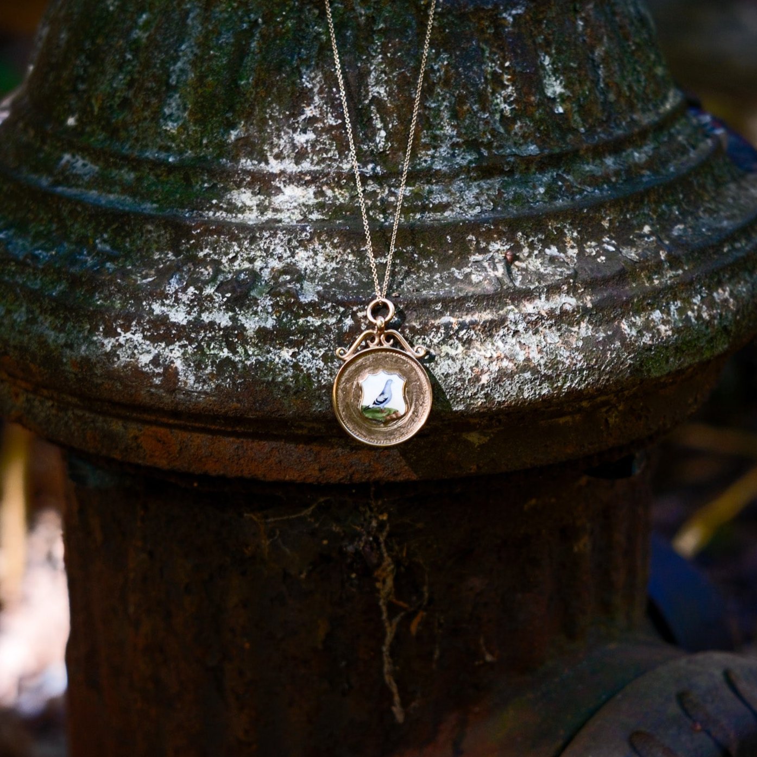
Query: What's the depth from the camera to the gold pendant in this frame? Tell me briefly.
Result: About 44.0 cm from the camera.
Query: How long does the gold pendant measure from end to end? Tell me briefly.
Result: 4.2 cm or so.
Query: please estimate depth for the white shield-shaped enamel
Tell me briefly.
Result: The camera is 43.9 cm from the white shield-shaped enamel.
